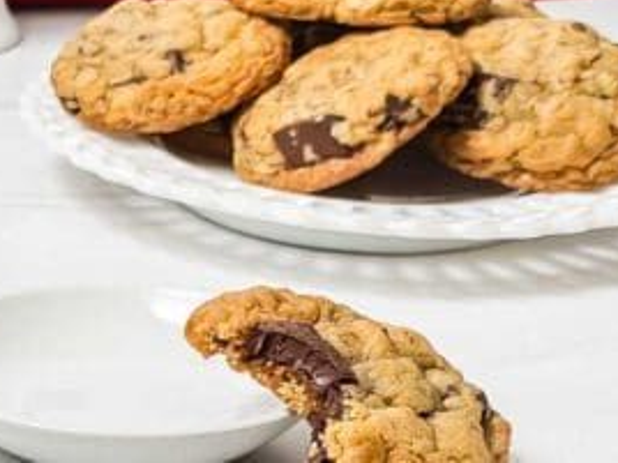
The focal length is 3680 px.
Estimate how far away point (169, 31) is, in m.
0.965
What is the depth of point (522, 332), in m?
0.909
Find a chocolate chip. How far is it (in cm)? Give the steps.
Position in the image: (303, 360)
Edges: (257, 325), (342, 390)
Apparent span = √((342 − 257)² + (390 − 325)²) = 107 px
Actual span ≈ 2.3 cm
Depth = focal length × actual span / apparent span = 3680 × 2.3 / 107 = 79.1 cm
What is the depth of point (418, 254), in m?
0.946
